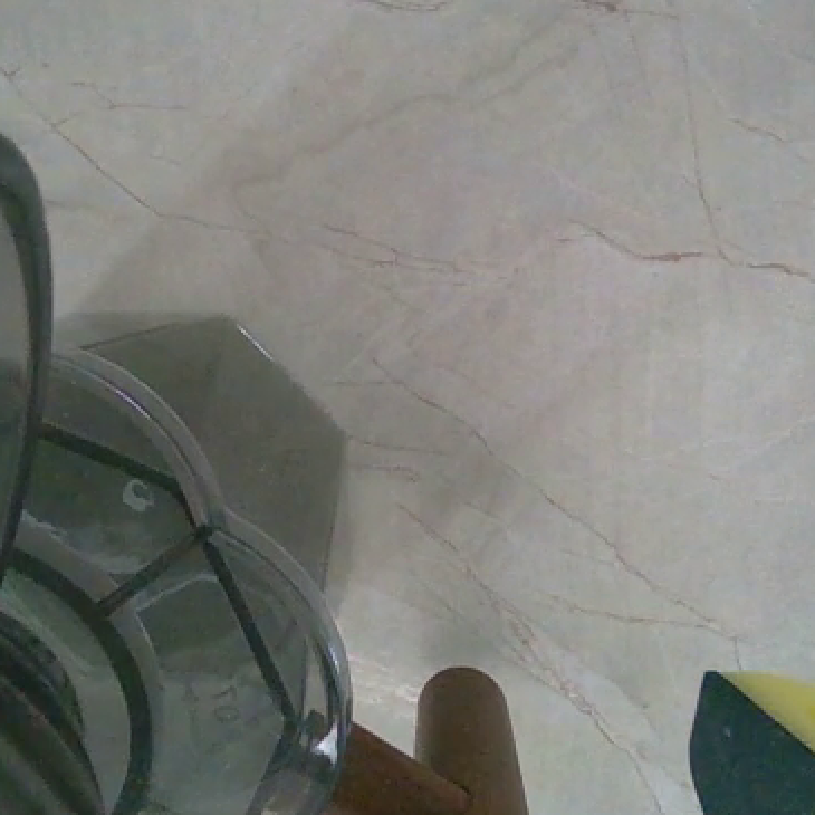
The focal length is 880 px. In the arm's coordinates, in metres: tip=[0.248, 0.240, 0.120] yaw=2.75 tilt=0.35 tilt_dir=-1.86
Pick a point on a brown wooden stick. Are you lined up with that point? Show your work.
Brown wooden stick: pixel (470, 784)
Spot straight below the gripper: (365, 487)
Offset right in the picture: about 0.017 m
Offset up in the picture: about -0.031 m
Picture right, in the arm's axes = (cos(yaw), sin(yaw)) = (cos(2.75), sin(2.75)) = (-0.924, 0.382)
Picture up, in the arm's axes = (-sin(yaw), cos(yaw)) = (-0.382, -0.924)
Move = offset right * picture right + offset up * picture up = 0.017 * (-0.924, 0.382) + (-0.031) * (-0.382, -0.924) = (-0.004, 0.035) m
Goal = tip + move = (0.248, 0.240) + (-0.004, 0.035) = (0.244, 0.275) m
Length of the move = sqrt((-0.004)^2 + 0.035^2) = 0.035 m
Lined up (within 0.02 m)? 0.035 >= 0.02, so no
